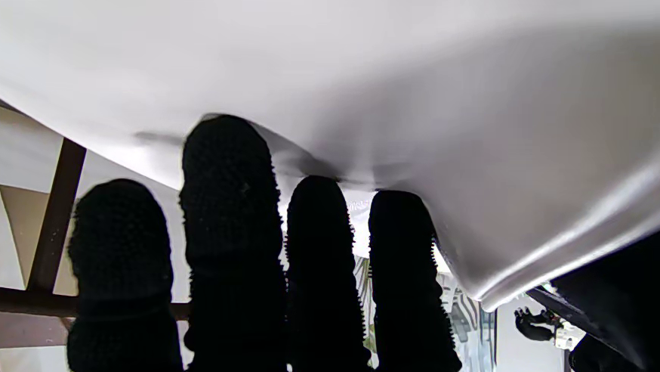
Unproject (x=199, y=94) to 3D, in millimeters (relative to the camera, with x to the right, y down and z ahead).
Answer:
(-31, -22, 99)

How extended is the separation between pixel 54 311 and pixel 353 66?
254 mm

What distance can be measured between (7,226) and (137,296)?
41.4cm

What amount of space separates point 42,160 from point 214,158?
0.450 metres

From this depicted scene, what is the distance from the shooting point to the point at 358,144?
0.106 metres

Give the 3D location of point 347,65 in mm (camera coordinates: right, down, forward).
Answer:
(3, -24, 85)

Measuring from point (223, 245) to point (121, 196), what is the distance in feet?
0.078

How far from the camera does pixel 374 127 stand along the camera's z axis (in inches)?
3.95

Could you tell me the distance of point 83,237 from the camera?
8.2 centimetres

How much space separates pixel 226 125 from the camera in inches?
3.82

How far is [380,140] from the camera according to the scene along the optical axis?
0.341 ft

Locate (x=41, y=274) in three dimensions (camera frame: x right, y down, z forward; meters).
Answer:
(-0.181, 0.055, 0.242)

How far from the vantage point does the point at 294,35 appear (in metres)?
0.080

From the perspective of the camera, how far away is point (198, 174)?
91 mm

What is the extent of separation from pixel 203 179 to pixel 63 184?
219 mm

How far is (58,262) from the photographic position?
24.8cm

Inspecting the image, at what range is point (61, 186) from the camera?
0.836ft
